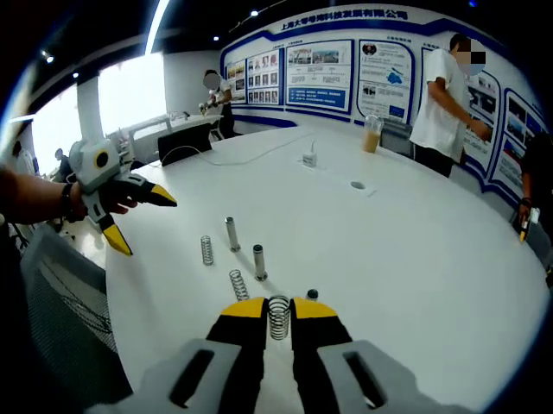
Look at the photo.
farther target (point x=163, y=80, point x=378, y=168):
Point x=163, y=80.
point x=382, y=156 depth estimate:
707 mm.
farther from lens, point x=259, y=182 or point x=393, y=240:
Point x=259, y=182.
